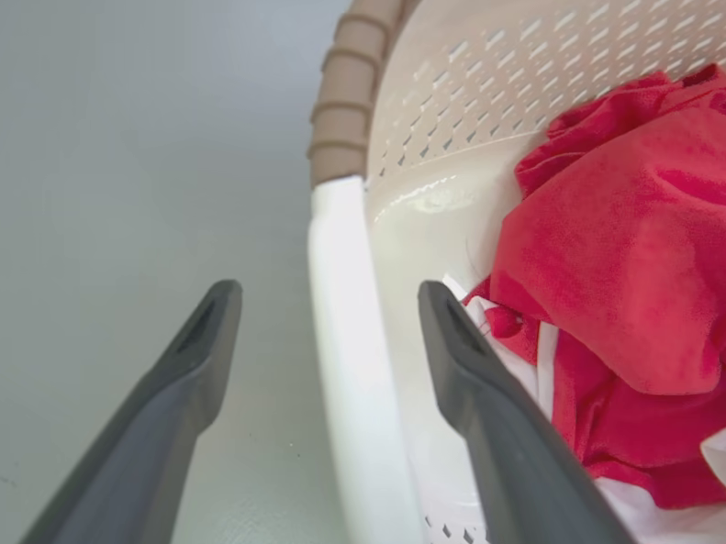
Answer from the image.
Input: Guess how far pixel (527, 76) is from the lens. Tell me briefly.
Output: The distance from the camera to pixel (527, 76) is 170 mm.
Input: What's the distance from my viewpoint to pixel (488, 124)? Tell me briefly.
Output: Pixel (488, 124) sits 187 mm from the camera.
Input: how far away is pixel (499, 302) from the camera in this shot
Tell me briefly.
Output: From where the picture was taken, pixel (499, 302) is about 191 mm away.
